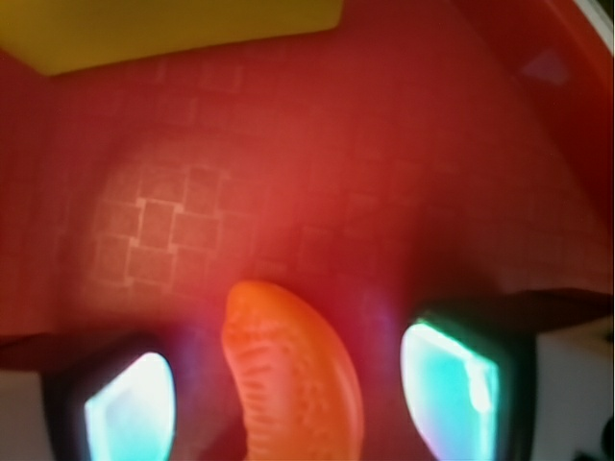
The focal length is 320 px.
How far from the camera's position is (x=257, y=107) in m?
0.066

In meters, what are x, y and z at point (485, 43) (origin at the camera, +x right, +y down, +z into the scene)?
(0.043, -0.043, 0.066)

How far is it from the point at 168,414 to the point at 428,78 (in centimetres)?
9.0

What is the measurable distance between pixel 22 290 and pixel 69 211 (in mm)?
21

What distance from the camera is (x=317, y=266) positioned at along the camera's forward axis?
0.213ft

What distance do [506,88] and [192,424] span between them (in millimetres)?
100

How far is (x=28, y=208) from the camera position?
0.066 meters

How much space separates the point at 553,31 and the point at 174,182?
0.083 m

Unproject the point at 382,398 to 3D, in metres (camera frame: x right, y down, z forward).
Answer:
(0.019, 0.034, 0.064)

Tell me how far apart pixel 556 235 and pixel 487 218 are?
17 millimetres

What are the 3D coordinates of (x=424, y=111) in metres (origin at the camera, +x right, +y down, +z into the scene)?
(0.028, -0.026, 0.066)

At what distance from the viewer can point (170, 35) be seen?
2.38 inches

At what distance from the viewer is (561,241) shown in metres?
0.065

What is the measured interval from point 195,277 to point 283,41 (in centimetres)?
5.3

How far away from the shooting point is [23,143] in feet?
0.216

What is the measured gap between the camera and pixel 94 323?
0.065 m

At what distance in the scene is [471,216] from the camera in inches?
2.57

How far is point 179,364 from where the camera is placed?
2.54 inches
